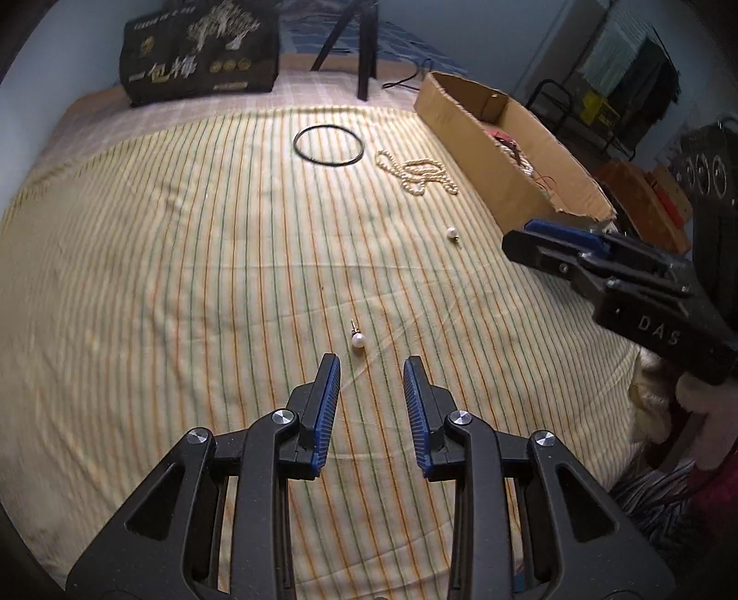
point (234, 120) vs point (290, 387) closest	point (290, 387)
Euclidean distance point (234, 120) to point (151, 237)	17 cm
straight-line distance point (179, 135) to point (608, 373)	51 cm
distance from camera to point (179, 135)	22 cm
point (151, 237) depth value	16 cm
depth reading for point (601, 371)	21 cm
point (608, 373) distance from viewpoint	21 cm
